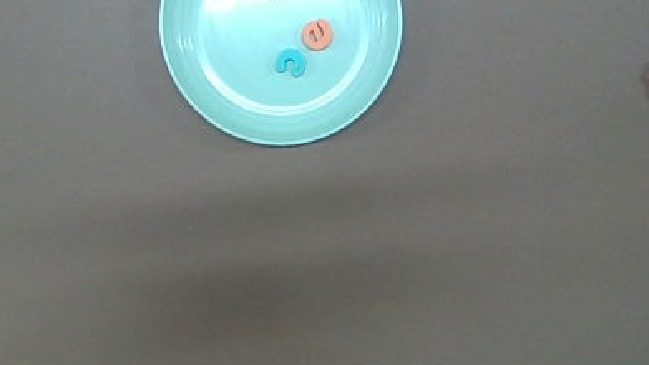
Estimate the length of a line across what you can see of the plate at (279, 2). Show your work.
True span ~ 19.7 cm
Edges: (160, 23), (400, 23)
Span in the image = 400 - 160 = 240 px
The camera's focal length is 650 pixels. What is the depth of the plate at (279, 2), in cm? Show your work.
Depth = focal length * true span / span in the image = 650 * 19.7 / 240 = 53.4 cm
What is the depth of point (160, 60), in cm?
55.1
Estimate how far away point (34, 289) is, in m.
0.574
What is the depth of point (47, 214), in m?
0.566
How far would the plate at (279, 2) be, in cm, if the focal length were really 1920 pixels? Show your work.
Depth = focal length * true span / span in the image = 1920 * 19.7 / 240 = 157.6 cm
